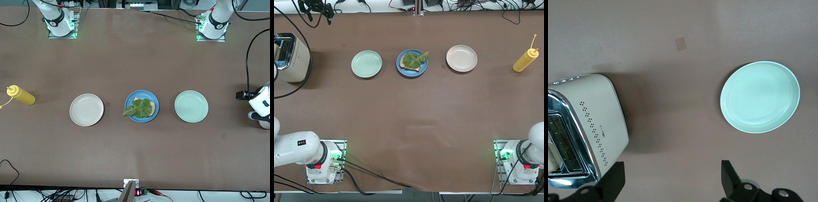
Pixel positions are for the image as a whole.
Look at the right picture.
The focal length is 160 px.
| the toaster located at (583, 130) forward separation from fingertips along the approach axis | 0.169 metres |
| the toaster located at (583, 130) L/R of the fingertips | left |
